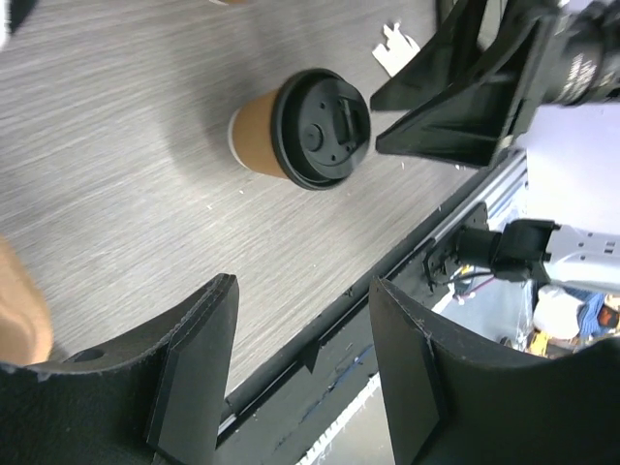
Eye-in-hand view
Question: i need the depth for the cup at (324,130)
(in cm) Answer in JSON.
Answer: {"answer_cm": 27.0}

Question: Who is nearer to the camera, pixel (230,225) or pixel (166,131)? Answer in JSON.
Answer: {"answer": "pixel (166,131)"}

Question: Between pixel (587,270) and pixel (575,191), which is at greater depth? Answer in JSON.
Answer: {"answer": "pixel (575,191)"}

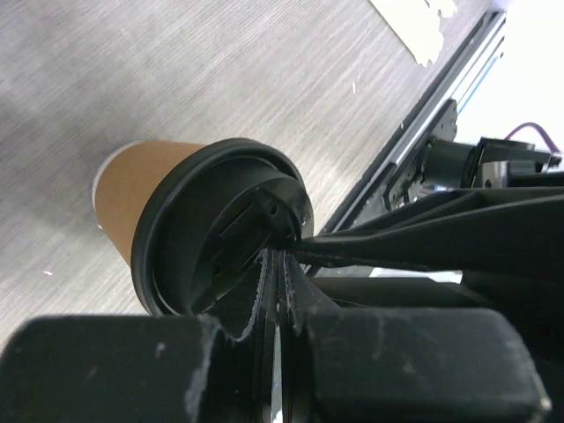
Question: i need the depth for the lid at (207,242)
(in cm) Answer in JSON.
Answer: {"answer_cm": 12.0}

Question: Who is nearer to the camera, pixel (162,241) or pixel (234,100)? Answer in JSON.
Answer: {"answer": "pixel (162,241)"}

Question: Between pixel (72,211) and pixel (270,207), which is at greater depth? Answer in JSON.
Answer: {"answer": "pixel (72,211)"}

